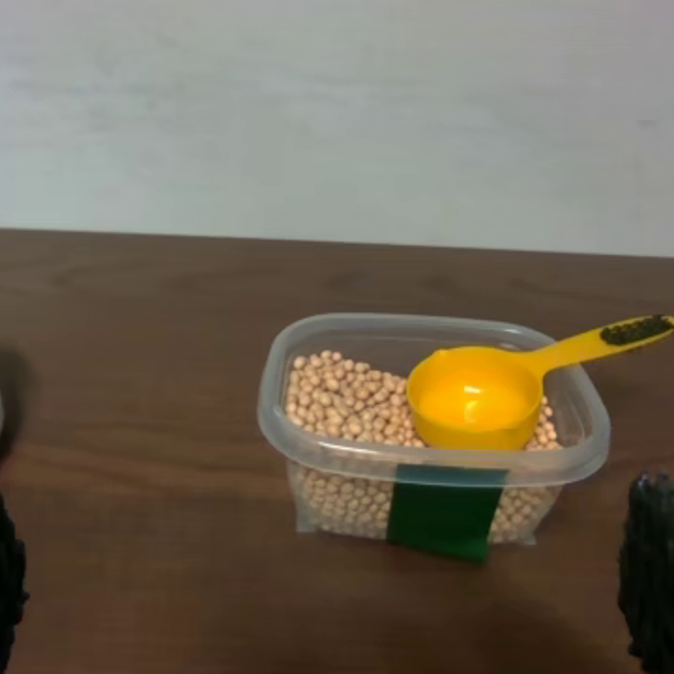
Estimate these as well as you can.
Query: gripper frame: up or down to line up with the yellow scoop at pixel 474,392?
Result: down
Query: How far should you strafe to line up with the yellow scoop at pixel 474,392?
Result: right by 8.0 centimetres
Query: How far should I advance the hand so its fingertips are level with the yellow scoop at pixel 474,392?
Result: 18.7 centimetres
